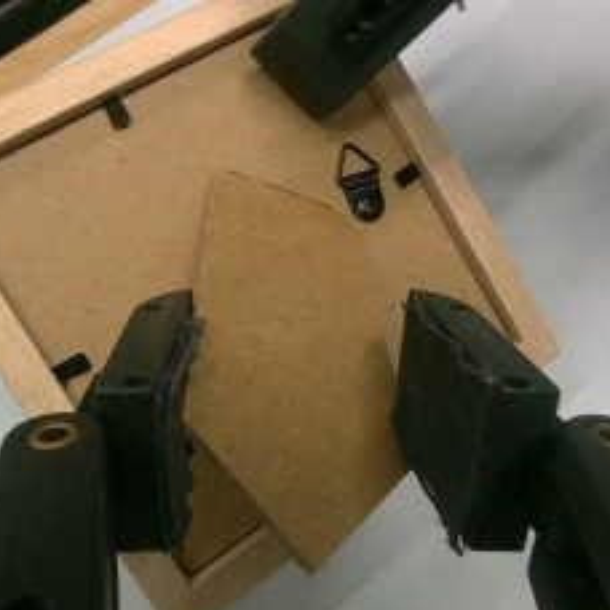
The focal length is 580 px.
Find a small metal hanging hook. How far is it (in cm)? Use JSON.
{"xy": [362, 172], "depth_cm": 14.1}
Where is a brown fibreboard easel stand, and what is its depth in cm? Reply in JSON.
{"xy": [287, 402], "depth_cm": 8.9}
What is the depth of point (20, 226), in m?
0.113
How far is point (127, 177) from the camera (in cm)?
12.2
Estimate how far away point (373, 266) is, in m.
0.141
